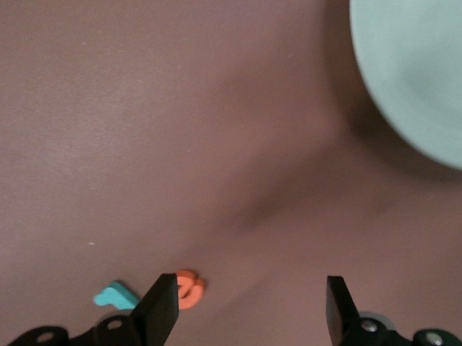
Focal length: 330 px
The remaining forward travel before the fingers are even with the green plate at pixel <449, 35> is 0.053 meters.
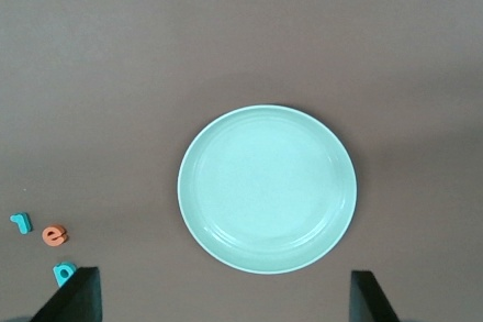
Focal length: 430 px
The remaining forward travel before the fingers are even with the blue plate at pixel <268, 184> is 0.322 meters.
